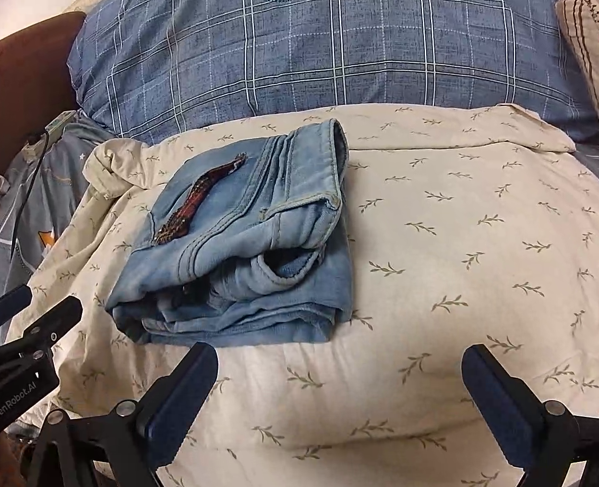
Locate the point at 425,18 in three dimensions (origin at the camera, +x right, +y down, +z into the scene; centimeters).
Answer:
(22.0, -43.4, 40.8)

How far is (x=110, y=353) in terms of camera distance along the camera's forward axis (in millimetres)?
220

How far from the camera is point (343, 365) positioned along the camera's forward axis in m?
0.179

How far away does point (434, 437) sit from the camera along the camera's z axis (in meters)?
0.136

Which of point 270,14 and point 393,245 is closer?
point 393,245

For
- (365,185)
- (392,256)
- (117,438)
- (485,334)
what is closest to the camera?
(117,438)

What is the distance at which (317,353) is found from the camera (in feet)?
0.617

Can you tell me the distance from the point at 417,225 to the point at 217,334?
19.0cm

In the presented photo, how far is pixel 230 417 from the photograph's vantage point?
17.0 cm

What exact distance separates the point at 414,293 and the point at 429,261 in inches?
1.33

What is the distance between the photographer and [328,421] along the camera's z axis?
15.7 cm

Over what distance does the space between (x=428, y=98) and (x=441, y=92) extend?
0.031 meters

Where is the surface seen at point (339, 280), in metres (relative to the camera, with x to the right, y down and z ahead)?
(0.027, 0.025, 0.199)

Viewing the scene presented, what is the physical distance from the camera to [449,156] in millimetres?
321

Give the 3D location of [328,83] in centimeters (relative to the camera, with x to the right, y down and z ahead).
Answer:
(4.6, -29.8, 49.5)

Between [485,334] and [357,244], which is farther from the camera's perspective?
[357,244]

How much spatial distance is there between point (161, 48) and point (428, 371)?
2.254 ft

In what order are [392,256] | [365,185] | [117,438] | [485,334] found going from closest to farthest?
[117,438], [485,334], [392,256], [365,185]

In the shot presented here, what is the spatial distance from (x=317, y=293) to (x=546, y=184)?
29.6cm

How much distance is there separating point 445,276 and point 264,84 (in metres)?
0.477

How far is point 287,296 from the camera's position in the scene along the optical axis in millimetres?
193

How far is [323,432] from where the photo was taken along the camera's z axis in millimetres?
153

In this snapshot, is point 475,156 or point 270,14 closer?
point 475,156
